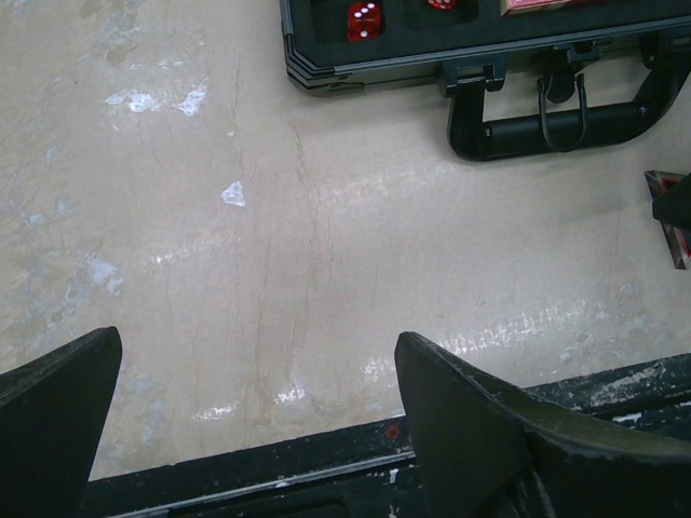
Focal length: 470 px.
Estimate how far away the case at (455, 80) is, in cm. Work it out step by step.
Actual span ≈ 23.5 cm
Edges: (292, 80), (685, 80)
Span in pixels = 685 - 292 = 393 px
Distance = focal length · actual span / span in pixels = 470 · 23.5 / 393 = 28.1 cm
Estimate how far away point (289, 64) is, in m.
0.27
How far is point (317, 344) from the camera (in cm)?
33.0
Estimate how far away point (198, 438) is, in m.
0.34
